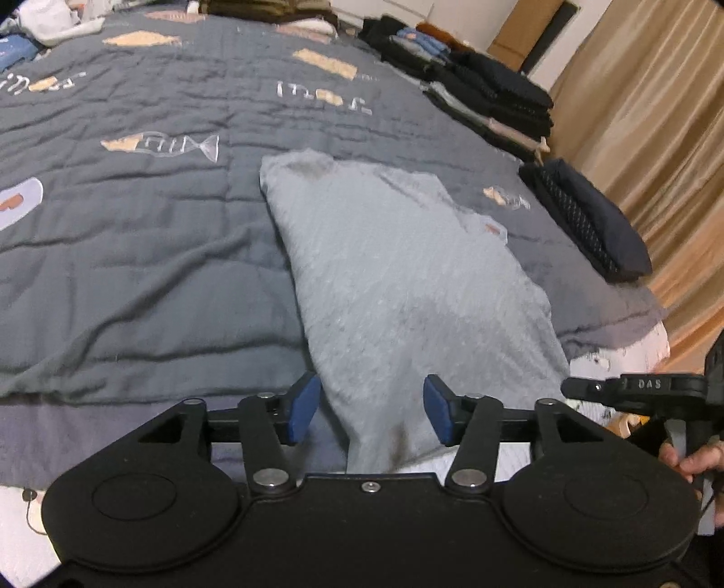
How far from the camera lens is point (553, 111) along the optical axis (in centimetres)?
153.2

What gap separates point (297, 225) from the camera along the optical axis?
0.236 m

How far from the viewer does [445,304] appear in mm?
241

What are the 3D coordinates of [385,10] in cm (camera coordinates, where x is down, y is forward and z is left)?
(-163.0, 140.1, -8.7)

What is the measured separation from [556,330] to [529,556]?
0.393 m

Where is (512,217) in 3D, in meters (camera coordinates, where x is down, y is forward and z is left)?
(-0.134, 0.523, -0.238)

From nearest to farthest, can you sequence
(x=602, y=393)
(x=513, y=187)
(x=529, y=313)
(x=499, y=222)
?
(x=602, y=393) → (x=529, y=313) → (x=499, y=222) → (x=513, y=187)

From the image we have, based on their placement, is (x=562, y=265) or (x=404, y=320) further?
(x=562, y=265)

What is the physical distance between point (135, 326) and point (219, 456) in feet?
0.301

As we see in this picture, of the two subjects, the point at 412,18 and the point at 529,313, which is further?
the point at 412,18

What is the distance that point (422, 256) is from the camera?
0.872ft

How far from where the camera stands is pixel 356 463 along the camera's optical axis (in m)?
0.176

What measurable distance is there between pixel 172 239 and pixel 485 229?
319 mm

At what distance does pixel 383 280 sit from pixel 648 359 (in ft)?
2.161

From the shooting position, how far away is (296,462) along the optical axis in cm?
17.3

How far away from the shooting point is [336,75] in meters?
0.737

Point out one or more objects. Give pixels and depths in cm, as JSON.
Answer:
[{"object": "grey garment", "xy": [398, 281], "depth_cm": 23.5}, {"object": "dark quilt", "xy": [135, 253], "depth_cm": 19.5}]

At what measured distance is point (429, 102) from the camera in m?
0.914
